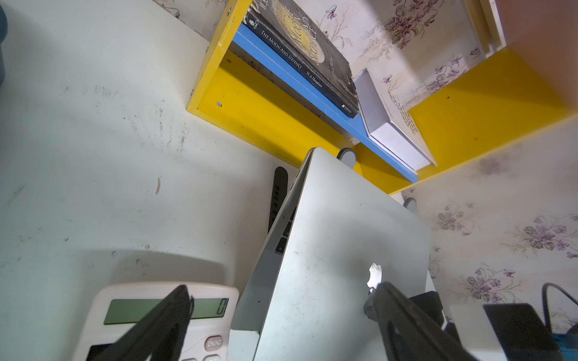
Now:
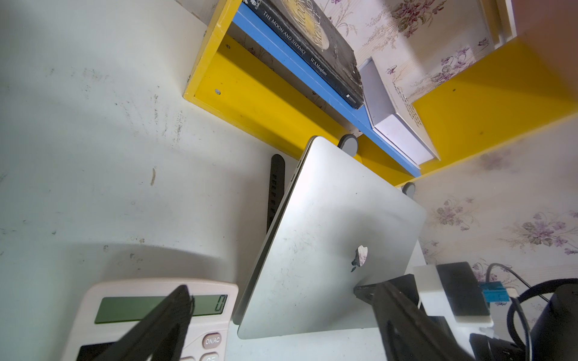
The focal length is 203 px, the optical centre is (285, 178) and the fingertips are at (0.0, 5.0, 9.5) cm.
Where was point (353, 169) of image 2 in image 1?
[354, 180]
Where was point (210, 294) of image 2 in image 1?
[211, 297]
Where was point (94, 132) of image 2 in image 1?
[103, 145]
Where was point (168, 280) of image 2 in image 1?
[171, 283]
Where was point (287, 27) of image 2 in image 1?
[283, 44]
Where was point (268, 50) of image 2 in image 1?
[266, 65]
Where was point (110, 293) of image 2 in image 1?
[119, 296]
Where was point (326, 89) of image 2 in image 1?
[322, 100]
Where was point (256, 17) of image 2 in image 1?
[254, 36]
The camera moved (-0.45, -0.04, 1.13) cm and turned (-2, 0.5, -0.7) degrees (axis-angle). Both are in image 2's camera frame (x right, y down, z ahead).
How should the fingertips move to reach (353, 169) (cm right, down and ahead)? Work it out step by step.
Match in image 1: (354, 180)
Lens distortion: small
Corrected for the turn = (354, 180) rotated by (2, -0.5, 0.7) degrees = (352, 174)
Parallax in y = 174 − 169 = 5 px, too small to triangulate
Estimated depth ≈ 24.2 cm
Right of the camera = (x − centre x) × depth / focal length = (353 − 285) × 24.2 / 203 = 8.1 cm
Down from the camera = (y − centre y) × depth / focal length = (169 − 178) × 24.2 / 203 = -1.1 cm
From the fingertips = (right, down, depth) − fingertips = (8.1, -1.1, 24.2) − (0.0, 5.0, 9.5) = (8.1, -6.1, 14.7) cm
Would closing now pinch that exact spot? no
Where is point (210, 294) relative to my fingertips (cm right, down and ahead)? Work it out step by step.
Match in image 1: (211, 297)
Lens distortion: small
Corrected for the turn = (211, 297) rotated by (2, -0.5, 0.7) degrees = (209, 287)
Parallax in y = 287 − 294 = -7 px, too small to triangulate
Estimated depth ≈ 18.9 cm
Right of the camera ≈ -7.0 cm
Down from the camera ≈ 10.1 cm
From the fingertips = (right, down, depth) − fingertips = (-7.0, 10.1, 18.9) − (0.0, 5.0, 9.5) = (-7.0, 5.1, 9.4) cm
Would closing now pinch that exact spot? no
